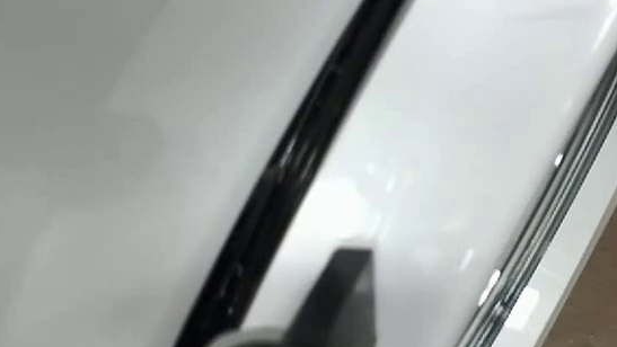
- How far away from the viewer does point (587, 320) sit? A rough figure will do. Don't use digits.
- eighty-seven centimetres
- How far is point (587, 320) away from point (288, 133)? A rough figure will do. Don't use digits.
- eighty centimetres
- Quick one: depth of point (410, 54)? A rough figure will do. Don't use digits.
- fifteen centimetres
- Straight-line distance, point (391, 337) to point (410, 54)? A rough figure will do. Don't use digits.
- five centimetres
- What is the distance between the camera and point (297, 214)? A rough figure will do. Don't use digits.
- fifteen centimetres
- If I'm looking through this camera, how far away is point (425, 273)? A rough figure will do. Don't use digits.
- fifteen centimetres
